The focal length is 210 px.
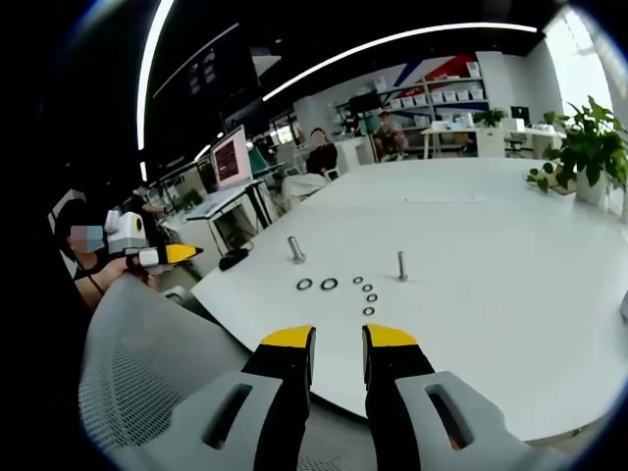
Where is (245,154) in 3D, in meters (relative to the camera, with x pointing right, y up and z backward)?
(-0.344, 0.338, -0.784)

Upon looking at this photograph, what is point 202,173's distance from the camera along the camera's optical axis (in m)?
4.047

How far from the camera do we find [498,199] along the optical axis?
46.9cm

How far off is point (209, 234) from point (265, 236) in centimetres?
170.3

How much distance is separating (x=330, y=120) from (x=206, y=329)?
7.145 m

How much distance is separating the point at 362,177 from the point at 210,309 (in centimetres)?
94.4

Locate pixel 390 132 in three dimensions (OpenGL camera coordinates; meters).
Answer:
(1.641, 2.659, -4.801)

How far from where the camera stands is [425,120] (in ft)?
16.143

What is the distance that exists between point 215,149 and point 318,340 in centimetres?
107.2

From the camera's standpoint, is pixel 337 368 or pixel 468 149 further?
pixel 468 149

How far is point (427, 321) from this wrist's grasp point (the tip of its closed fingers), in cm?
20.4

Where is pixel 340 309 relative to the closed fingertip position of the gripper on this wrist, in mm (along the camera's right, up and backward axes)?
(11, -73, -213)

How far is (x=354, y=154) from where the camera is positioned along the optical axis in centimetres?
442.6

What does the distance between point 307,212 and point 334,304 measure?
1.733 feet

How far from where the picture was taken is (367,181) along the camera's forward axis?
97.7cm

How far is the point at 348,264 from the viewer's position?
446mm

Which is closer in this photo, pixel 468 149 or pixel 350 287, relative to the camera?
pixel 350 287

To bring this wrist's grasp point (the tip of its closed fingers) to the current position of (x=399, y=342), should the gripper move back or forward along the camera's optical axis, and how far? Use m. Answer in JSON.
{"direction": "back", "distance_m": 0.044}

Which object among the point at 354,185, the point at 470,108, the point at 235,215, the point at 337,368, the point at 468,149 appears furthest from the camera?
the point at 470,108

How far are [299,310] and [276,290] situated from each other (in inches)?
3.82

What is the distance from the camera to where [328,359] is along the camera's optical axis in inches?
10.13

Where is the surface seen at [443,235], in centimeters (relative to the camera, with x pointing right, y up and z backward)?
(26.8, -0.1, -42.8)

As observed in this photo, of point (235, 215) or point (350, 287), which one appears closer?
point (350, 287)

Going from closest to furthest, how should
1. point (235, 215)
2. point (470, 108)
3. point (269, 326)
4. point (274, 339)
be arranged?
point (274, 339), point (269, 326), point (235, 215), point (470, 108)

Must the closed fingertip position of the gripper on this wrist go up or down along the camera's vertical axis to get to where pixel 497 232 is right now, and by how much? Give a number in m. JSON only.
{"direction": "up", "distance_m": 0.061}

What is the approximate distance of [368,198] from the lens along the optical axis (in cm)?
76.4

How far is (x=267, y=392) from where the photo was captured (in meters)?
0.050
